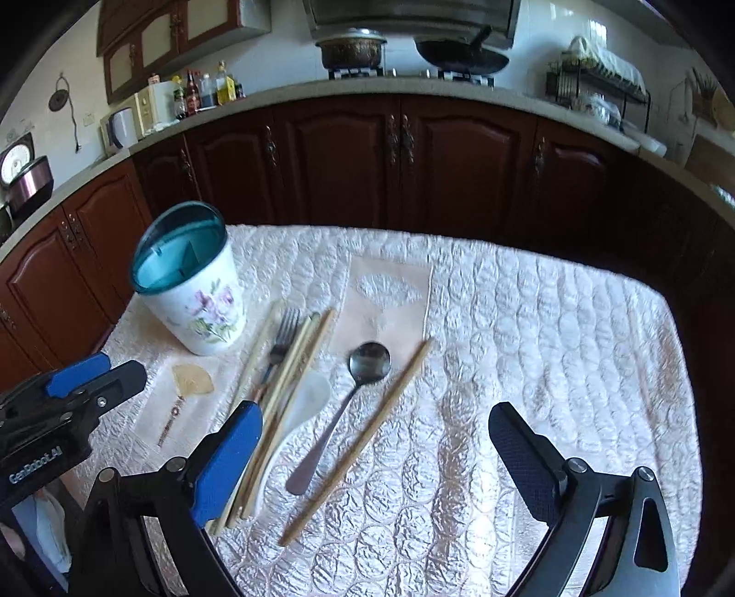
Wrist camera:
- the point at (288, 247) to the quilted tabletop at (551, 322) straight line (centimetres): 33.7
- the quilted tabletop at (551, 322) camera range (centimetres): 27.8
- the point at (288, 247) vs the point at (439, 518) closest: point at (439, 518)
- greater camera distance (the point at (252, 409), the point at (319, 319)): point at (319, 319)
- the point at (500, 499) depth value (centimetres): 17.5
